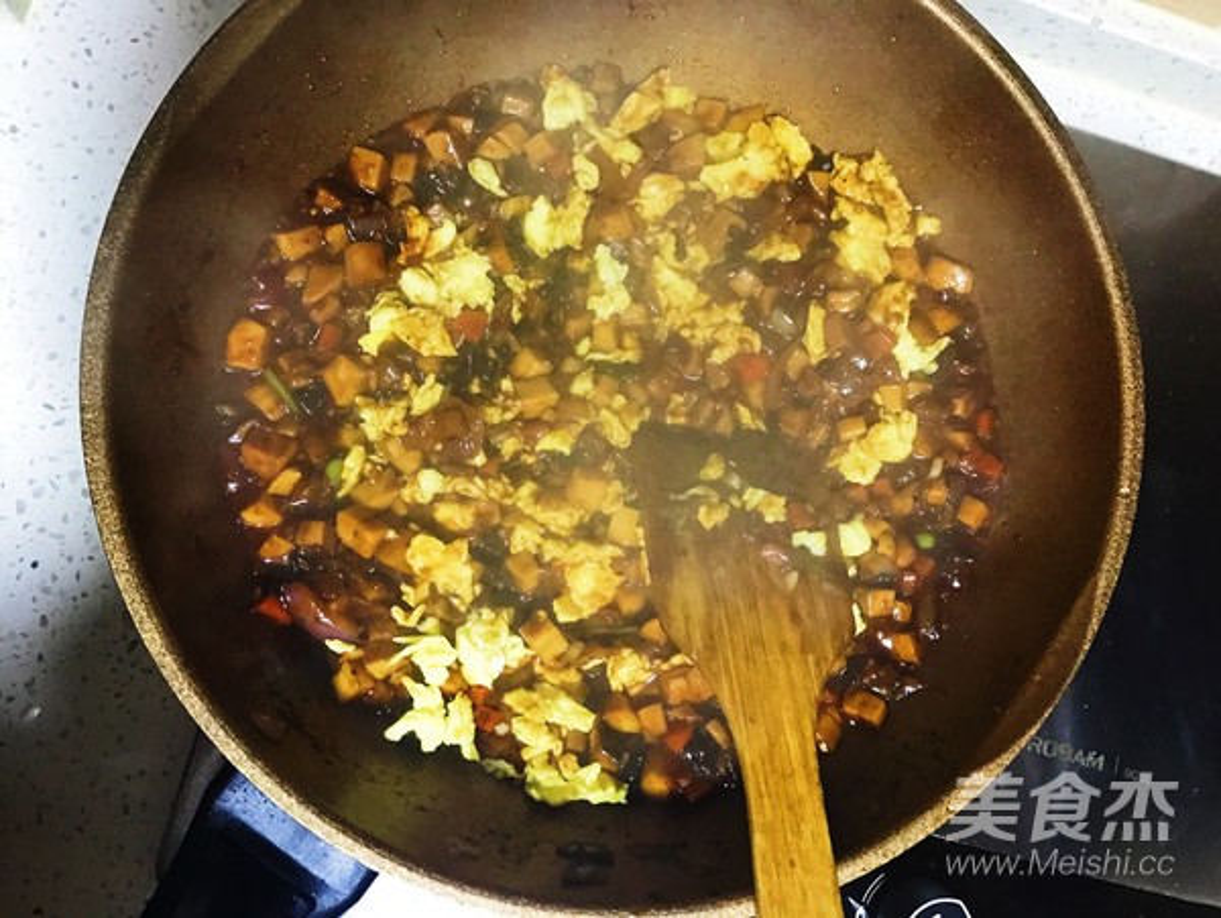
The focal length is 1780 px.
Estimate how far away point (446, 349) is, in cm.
56.1
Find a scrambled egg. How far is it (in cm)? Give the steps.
Location: (871, 214)
Endpoints: (859, 159), (886, 277)
Size in the image = sqrt((886 - 859)**2 + (277 - 159)**2) = 121 px
True size ~ 3.9 cm
Distance = focal length * true size / size in the image = 1780 * 3.9 / 121 = 57.4 cm
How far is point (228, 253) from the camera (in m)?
0.544
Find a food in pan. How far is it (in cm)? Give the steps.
Location: (544, 387)
Endpoints: (233, 485), (977, 345)
Size in the image = sqrt((977 - 233)**2 + (485 - 345)**2) = 757 px
True size ~ 23.9 cm
Distance = focal length * true size / size in the image = 1780 * 23.9 / 757 = 56.2 cm
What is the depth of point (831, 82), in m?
0.576
